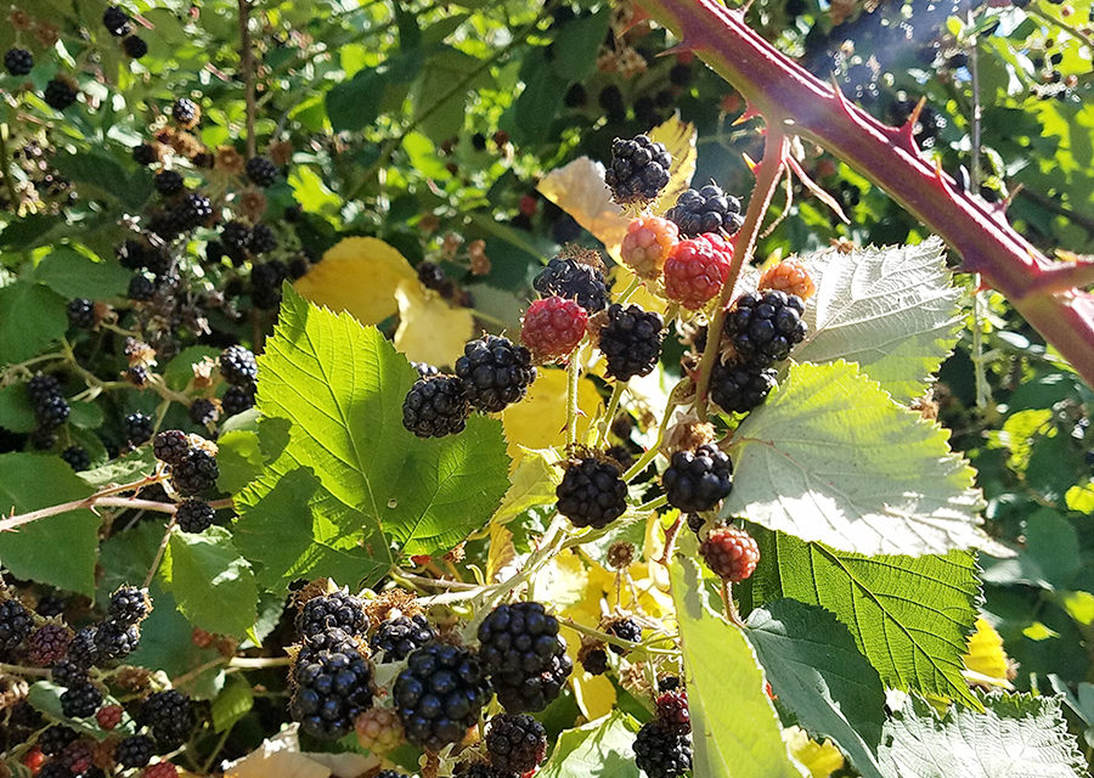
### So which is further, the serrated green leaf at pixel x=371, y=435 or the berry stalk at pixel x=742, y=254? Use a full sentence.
Depth comparison of the serrated green leaf at pixel x=371, y=435 and the berry stalk at pixel x=742, y=254: the farther is the serrated green leaf.

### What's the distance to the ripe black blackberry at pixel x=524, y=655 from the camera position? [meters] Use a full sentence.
From the look of it, the ripe black blackberry at pixel x=524, y=655 is 0.297 m from the camera.

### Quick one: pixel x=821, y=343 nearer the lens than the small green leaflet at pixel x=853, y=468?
No

